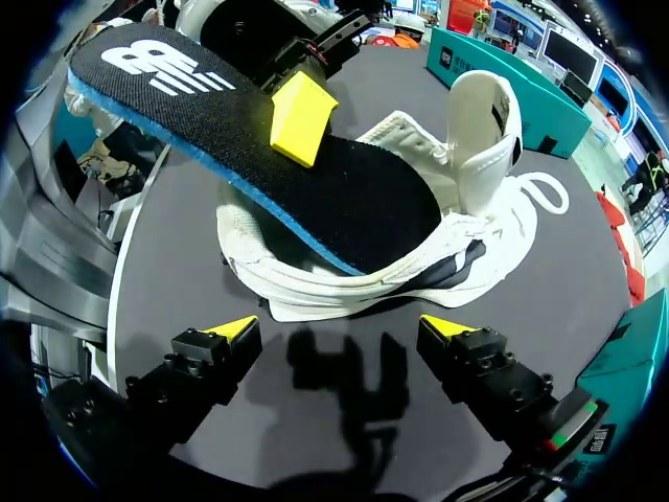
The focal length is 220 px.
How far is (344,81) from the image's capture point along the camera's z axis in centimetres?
38.9

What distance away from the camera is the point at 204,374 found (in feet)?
0.17

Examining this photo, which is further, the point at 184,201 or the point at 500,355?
the point at 184,201

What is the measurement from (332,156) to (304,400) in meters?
0.18

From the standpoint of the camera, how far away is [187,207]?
0.806ft

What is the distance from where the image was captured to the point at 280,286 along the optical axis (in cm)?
11.3

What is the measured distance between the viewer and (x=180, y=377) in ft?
0.15

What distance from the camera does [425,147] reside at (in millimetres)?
125

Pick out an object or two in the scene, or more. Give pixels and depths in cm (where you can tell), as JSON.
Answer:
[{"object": "sneaker", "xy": [439, 252]}, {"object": "insole", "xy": [260, 157], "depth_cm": 7.0}]

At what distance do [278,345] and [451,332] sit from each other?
141mm

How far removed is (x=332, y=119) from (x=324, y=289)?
0.964ft

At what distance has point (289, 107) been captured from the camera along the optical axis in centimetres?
7.5

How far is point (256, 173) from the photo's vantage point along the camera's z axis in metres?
0.07

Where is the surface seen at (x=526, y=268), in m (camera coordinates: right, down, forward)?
(0.217, 0.032, 0.188)

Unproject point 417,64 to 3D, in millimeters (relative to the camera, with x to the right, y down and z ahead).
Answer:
(228, -517, 466)

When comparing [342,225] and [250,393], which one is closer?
[342,225]

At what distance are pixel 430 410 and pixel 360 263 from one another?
0.16 meters

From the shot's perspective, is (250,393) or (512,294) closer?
(250,393)
